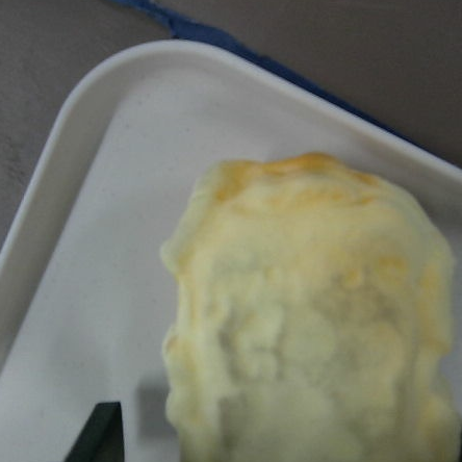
[request] What are the components, in mm, of the vector that starts at the fingertips and ends at the bread? Use camera axes x right, y down, z forward.
[reply] (4, -35, -58)
